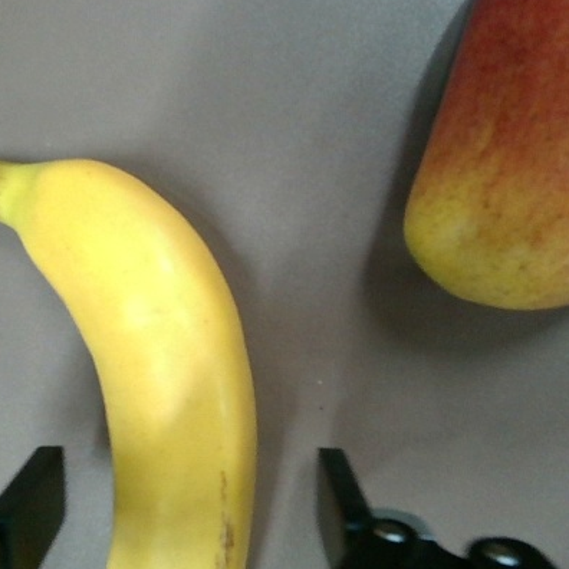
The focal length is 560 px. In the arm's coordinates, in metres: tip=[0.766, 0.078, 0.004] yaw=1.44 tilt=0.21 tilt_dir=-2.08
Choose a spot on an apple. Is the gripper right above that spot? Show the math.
Apple: pixel (543, 206)
Where the gripper would land: (189, 488)
Offset right in the picture ≈ 0.081 m
Offset up in the picture ≈ 0.075 m
Picture right, in the arm's axes = (cos(yaw), sin(yaw)) = (cos(1.44), sin(1.44)) = (0.130, 0.991)
Picture up, in the arm's axes = (-sin(yaw), cos(yaw)) = (-0.991, 0.130)
Move = offset right · picture right + offset up · picture up = 0.081 · (0.130, 0.991) + 0.075 · (-0.991, 0.130) = (-0.064, 0.090) m
Target = tip + move = (0.766, 0.078) + (-0.064, 0.090) = (0.702, 0.168) m
Distance to move = √((-0.064)² + 0.090²) = 0.110 m
Lined up (within 0.02 m)? 0.110 ≥ 0.02, so no
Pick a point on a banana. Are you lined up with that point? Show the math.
Banana: pixel (135, 275)
Where the gripper would land: (189, 488)
Offset right in the picture ≈ -0.004 m
Offset up in the picture ≈ 0.063 m
Picture right, in the arm's axes = (cos(yaw), sin(yaw)) = (cos(1.44), sin(1.44)) = (0.130, 0.991)
Picture up, in the arm's axes = (-sin(yaw), cos(yaw)) = (-0.991, 0.130)
Move = offset right · picture right + offset up · picture up = -0.004 · (0.130, 0.991) + 0.063 · (-0.991, 0.130) = (-0.063, 0.004) m
Target = tip + move = (0.766, 0.078) + (-0.063, 0.004) = (0.703, 0.082) m
Distance to move = √((-0.063)² + 0.004²) = 0.063 m
Lined up (within 0.02 m)? 0.063 ≥ 0.02, so no
